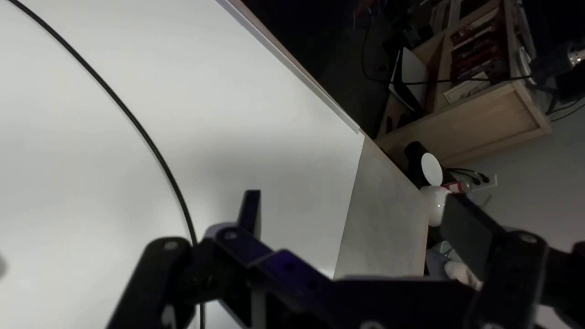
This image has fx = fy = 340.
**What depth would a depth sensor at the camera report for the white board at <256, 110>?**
Approximately 1.2ft.

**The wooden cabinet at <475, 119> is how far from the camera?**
Approximately 6.5ft.

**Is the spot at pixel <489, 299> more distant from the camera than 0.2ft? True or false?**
True.

